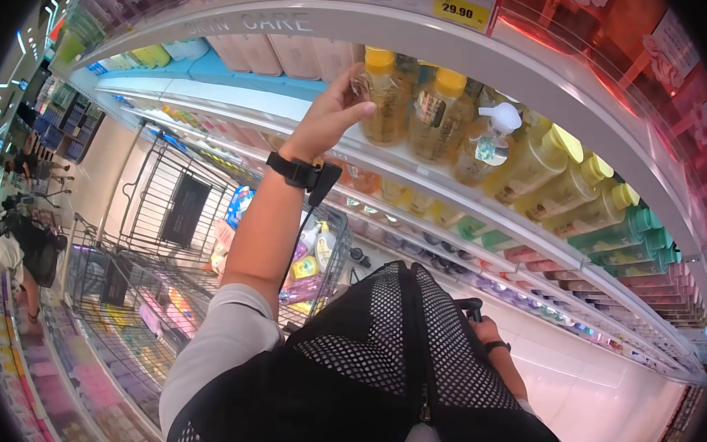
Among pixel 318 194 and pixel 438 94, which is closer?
pixel 438 94

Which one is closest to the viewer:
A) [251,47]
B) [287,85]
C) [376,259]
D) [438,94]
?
[438,94]

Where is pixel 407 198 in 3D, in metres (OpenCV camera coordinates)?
(0.136, -0.056, 0.631)

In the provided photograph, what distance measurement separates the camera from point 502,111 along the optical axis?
234 millimetres

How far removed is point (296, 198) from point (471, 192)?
0.277m

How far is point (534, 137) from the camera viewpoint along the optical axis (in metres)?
0.236

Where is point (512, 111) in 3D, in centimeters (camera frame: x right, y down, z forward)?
(18.1, -12.7, 23.0)

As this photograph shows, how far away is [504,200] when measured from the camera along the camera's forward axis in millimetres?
346

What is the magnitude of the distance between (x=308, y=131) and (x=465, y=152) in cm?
21.5

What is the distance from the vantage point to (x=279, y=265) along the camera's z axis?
0.352 metres

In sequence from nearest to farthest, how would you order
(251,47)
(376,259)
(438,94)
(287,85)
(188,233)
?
(438,94) → (251,47) → (287,85) → (188,233) → (376,259)

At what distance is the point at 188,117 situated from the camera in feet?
2.497

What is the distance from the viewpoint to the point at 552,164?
0.235 m

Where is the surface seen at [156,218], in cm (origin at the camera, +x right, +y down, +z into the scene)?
(-70.4, -1.9, 71.4)

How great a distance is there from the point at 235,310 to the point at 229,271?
0.288ft

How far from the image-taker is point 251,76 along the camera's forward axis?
457 mm

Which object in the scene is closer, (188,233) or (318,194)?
(318,194)

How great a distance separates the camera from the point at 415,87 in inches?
12.87

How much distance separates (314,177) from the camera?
0.367 m

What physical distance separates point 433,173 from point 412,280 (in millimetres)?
177

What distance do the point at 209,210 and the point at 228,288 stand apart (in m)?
0.796

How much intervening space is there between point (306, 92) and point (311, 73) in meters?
0.042

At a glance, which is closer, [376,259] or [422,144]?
[422,144]
